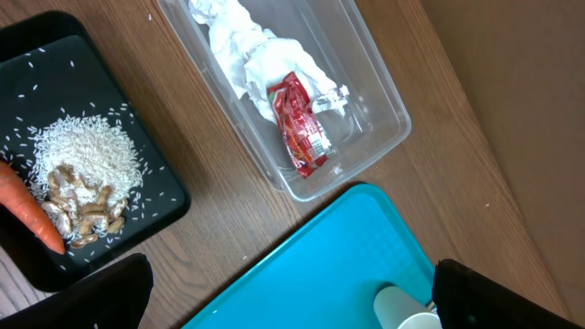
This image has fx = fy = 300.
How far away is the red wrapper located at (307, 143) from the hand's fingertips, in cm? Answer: About 30.9 centimetres.
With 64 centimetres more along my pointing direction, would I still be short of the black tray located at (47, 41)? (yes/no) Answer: No.
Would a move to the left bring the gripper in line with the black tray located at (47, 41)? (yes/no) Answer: Yes.
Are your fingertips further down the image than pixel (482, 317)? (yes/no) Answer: No.
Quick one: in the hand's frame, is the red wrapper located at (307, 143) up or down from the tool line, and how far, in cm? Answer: Down by 7.6 centimetres.
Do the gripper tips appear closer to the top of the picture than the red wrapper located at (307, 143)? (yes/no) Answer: No.
